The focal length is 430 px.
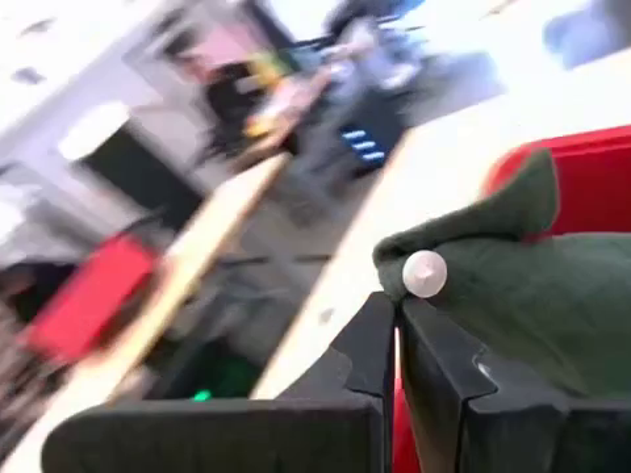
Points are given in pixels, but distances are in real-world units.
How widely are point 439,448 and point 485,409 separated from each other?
0.022m

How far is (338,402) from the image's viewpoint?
0.118 feet

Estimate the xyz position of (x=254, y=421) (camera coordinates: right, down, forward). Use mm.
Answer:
(-5, 15, 36)

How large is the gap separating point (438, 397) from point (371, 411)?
38 mm

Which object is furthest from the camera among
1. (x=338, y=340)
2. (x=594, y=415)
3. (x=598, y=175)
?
(x=598, y=175)

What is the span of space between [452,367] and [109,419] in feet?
0.157

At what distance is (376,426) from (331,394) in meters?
0.022

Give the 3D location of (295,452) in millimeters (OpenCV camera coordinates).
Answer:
(-2, 19, 37)

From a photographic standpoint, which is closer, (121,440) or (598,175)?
(121,440)

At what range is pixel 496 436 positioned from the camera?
0.150 ft

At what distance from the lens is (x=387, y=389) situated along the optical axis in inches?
2.53

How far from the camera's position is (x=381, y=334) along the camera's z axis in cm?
7.9

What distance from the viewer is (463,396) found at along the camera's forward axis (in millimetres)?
57

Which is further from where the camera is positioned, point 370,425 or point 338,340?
point 338,340

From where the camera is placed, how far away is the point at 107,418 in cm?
3.7

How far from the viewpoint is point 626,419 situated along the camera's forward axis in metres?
0.032

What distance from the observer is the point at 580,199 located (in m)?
0.440
